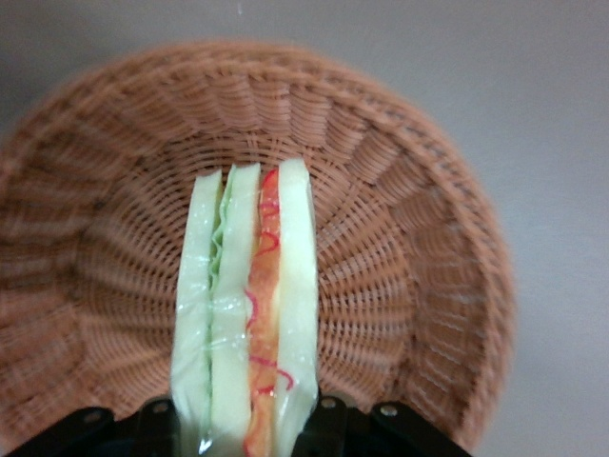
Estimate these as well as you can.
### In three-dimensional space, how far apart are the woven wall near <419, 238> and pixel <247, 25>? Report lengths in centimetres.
Looks like 15.8cm.

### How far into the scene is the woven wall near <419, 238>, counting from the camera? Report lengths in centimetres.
Depth: 21.3cm.

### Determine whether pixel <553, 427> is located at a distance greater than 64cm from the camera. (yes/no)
no

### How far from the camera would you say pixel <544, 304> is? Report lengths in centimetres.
About 24.4cm.

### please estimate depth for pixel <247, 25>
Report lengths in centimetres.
21.2cm or so.

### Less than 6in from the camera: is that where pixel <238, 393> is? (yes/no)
yes

